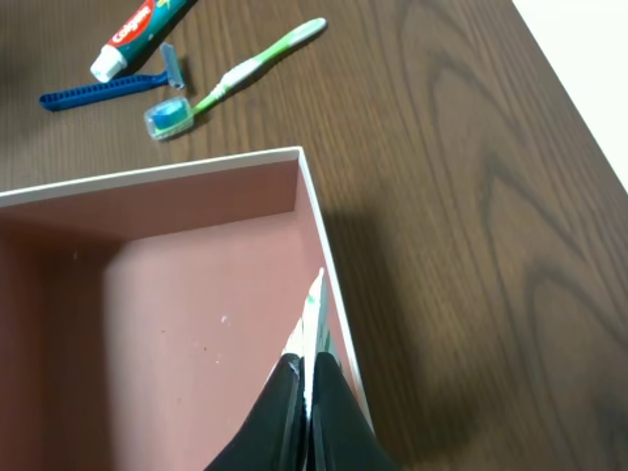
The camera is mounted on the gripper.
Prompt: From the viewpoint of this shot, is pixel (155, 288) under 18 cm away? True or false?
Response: false

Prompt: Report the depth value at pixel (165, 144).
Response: approx. 33.5 cm

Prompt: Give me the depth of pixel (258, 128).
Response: approx. 34.7 cm

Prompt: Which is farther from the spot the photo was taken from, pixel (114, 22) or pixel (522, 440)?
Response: pixel (114, 22)

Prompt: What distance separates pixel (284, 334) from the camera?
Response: approx. 29.1 cm

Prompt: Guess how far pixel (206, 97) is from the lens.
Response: approx. 34.4 cm

